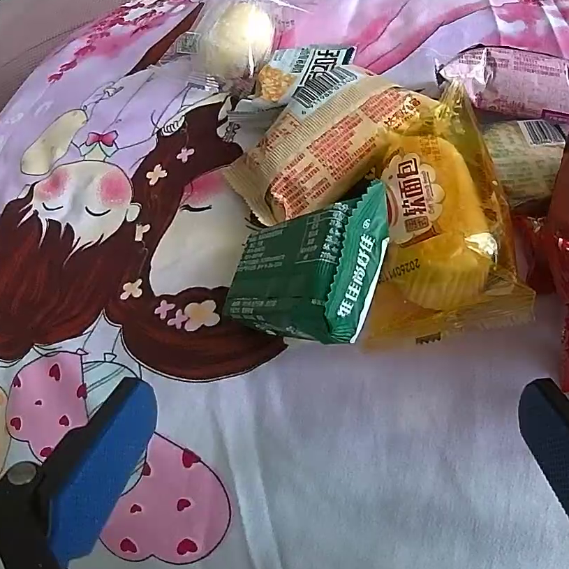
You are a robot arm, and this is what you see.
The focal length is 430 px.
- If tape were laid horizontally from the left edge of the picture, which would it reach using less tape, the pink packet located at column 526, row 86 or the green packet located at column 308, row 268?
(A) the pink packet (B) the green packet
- B
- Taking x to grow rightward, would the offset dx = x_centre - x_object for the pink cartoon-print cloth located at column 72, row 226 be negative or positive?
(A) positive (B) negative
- A
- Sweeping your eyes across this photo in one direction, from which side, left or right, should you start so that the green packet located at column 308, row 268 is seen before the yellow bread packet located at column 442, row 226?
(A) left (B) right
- A
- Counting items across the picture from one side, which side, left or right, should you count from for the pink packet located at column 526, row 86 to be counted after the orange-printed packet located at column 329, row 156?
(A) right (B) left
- B
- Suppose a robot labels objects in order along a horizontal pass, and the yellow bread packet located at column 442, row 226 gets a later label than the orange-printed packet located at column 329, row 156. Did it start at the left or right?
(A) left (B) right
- A
